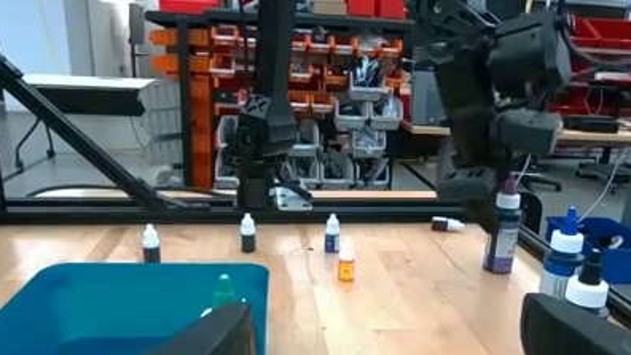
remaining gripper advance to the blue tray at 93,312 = 0.288 metres
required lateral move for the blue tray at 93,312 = left
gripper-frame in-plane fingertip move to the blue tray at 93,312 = left 0.223 metres / down 0.168 metres
